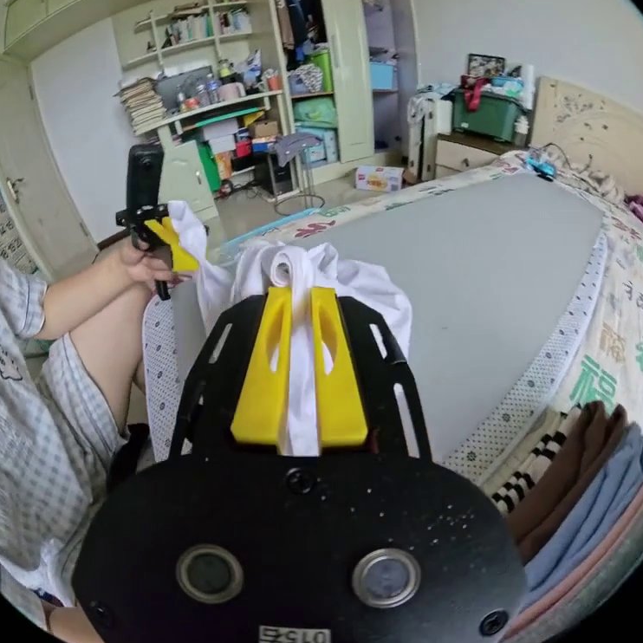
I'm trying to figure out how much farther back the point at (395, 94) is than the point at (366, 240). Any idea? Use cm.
Around 176.5 centimeters
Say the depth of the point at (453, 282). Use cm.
Around 49.9 centimeters
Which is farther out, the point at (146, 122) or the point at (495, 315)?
The point at (146, 122)
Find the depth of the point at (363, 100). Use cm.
Around 224.2 centimeters
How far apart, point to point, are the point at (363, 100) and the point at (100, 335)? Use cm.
Around 345.5 centimeters
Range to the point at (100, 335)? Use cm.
Around 50.9 centimeters
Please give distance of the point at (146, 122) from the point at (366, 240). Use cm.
Around 261.2 centimeters
